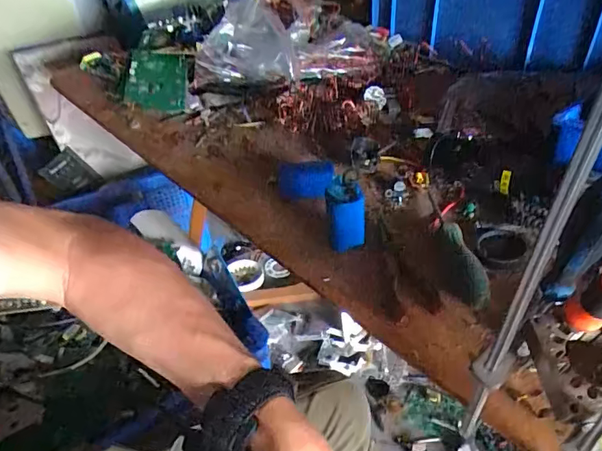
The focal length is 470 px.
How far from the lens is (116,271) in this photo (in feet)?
1.09

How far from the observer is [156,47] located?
2.854ft

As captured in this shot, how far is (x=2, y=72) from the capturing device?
1542mm

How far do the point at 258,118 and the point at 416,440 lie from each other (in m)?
0.82

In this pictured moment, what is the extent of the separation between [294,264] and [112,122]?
47.0 cm

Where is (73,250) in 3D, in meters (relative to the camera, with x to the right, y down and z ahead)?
(-0.156, 0.019, 0.344)

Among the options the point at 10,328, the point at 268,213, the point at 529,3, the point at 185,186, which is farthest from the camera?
the point at 529,3

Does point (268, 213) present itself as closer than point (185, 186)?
Yes

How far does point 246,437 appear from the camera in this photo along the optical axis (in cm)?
27.1

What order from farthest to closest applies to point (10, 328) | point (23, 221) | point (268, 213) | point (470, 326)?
point (10, 328), point (268, 213), point (470, 326), point (23, 221)

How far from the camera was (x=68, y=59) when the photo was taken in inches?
54.77

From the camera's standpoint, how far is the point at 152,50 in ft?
2.82

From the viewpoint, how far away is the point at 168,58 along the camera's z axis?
852 mm

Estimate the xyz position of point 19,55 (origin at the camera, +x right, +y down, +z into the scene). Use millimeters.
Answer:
(-754, -453, 1415)

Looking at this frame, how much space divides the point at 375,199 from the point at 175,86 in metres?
0.43

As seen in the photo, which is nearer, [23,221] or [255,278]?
[23,221]

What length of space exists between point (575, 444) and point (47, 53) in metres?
1.54

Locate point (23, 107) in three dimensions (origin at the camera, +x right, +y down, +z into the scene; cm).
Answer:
(-87.2, -36.5, 163.7)

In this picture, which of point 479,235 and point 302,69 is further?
point 302,69

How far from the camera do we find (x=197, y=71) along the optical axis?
838 millimetres

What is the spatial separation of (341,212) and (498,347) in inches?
9.29

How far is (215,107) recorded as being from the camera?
825mm

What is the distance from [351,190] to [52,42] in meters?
1.31
